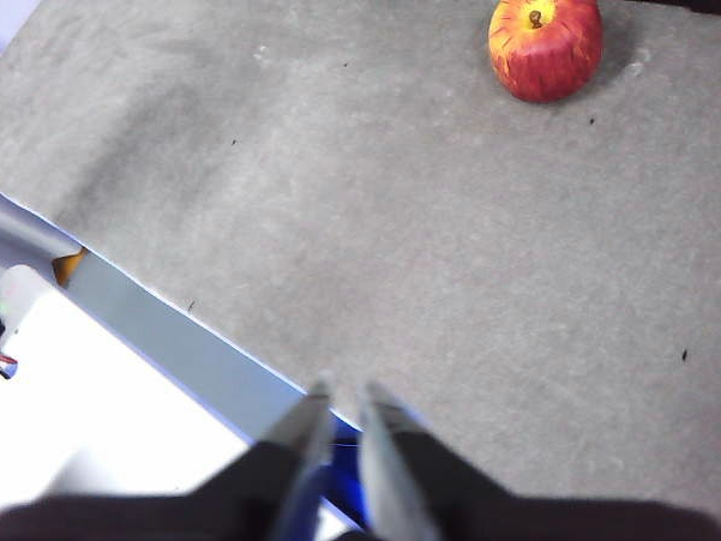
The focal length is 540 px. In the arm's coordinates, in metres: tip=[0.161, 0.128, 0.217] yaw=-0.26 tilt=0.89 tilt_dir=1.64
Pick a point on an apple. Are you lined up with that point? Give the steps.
Apple: pixel (546, 42)
Spot straight below the gripper: (477, 484)
Gap right in the picture: about 0.075 m
Gap up in the picture: about 0.244 m
Picture right, in the arm's axes = (cos(yaw), sin(yaw)) = (cos(-0.26), sin(-0.26)) = (0.966, -0.257)
Picture up, in the arm's axes = (-sin(yaw), cos(yaw)) = (0.257, 0.966)
Move = gap right * picture right + gap up * picture up = 0.075 * (0.966, -0.257) + 0.244 * (0.257, 0.966) = (0.135, 0.216) m
New position = tip + move = (0.161, 0.128) + (0.135, 0.216) = (0.296, 0.344) m
Length of the move = sqrt(0.135^2 + 0.216^2) = 0.255 m
Lined up (within 0.02 m)? 0.255 >= 0.02, so no
